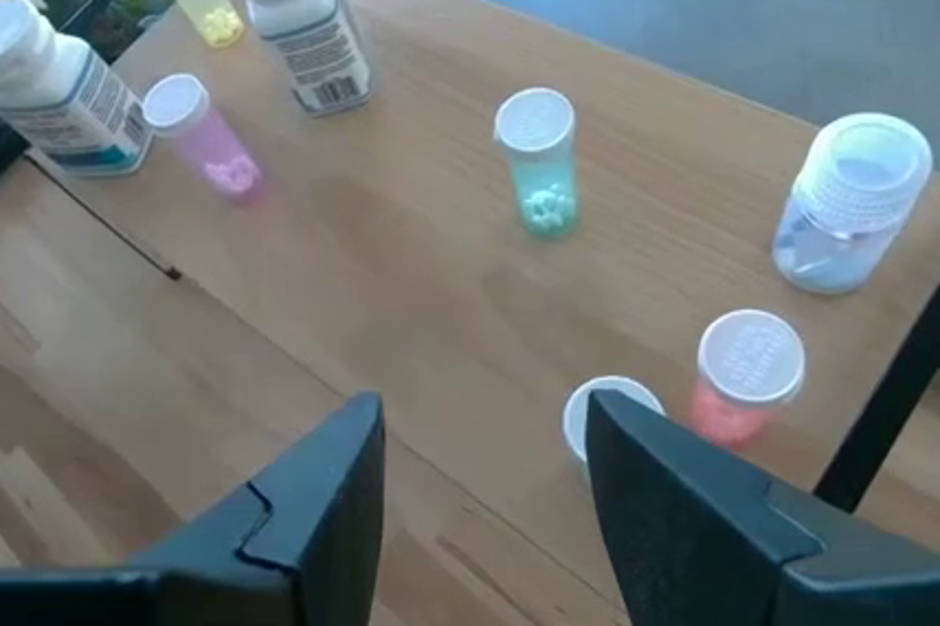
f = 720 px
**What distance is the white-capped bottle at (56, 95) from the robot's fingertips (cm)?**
28.6

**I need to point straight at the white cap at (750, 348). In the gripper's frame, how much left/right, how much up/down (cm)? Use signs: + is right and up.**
[7.6, -2.4]

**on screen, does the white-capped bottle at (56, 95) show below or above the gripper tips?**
above

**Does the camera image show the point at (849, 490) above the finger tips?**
no

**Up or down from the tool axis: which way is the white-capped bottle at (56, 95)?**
up

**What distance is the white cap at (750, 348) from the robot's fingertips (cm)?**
11.3

